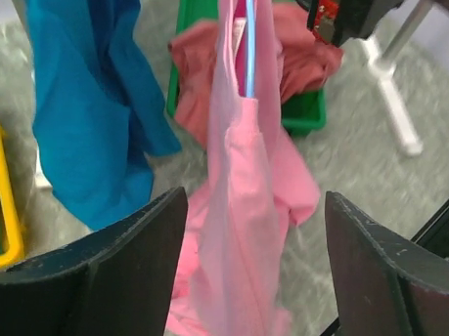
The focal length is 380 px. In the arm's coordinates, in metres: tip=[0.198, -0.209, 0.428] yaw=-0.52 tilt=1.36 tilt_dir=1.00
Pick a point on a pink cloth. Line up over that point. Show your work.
Pink cloth: at (259, 189)
Going straight down, the gripper lands at: (239, 229)
Gap right in the image ≈ 0.009 m
Gap up in the image ≈ 0.019 m
Image right, in the arm's axes = (cos(yaw), sin(yaw)) = (cos(-0.52), sin(-0.52)) = (0.868, -0.497)
Image up, in the arm's axes = (-sin(yaw), cos(yaw)) = (0.497, 0.868)
Move = gap right × image right + gap up × image up = 0.009 × (0.868, -0.497) + 0.019 × (0.497, 0.868) = (0.017, 0.012) m
Goal = tip + move = (0.198, -0.209) + (0.017, 0.012) = (0.215, -0.197) m
Length of the move = √(0.017² + 0.012²) = 0.021 m
Lined up before the move (within 0.02 m)? 0.021 ≥ 0.02, so no
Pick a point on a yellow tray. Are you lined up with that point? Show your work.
Yellow tray: at (12, 240)
Going straight down, the gripper lands at: (239, 229)
Gap right in the image ≈ -0.228 m
Gap up in the image ≈ 0.056 m, after correcting for the viewing angle (in raw pixels, the point is below the landing spot)
Image right, in the arm's axes = (cos(yaw), sin(yaw)) = (cos(-0.52), sin(-0.52)) = (0.868, -0.497)
Image up, in the arm's axes = (-sin(yaw), cos(yaw)) = (0.497, 0.868)
Move = gap right × image right + gap up × image up = -0.228 × (0.868, -0.497) + 0.056 × (0.497, 0.868) = (-0.170, 0.162) m
Goal = tip + move = (0.198, -0.209) + (-0.170, 0.162) = (0.028, -0.047) m
Length of the move = √((-0.170)² + 0.162²) = 0.235 m
Lined up (within 0.02 m)? 0.235 ≥ 0.02, so no
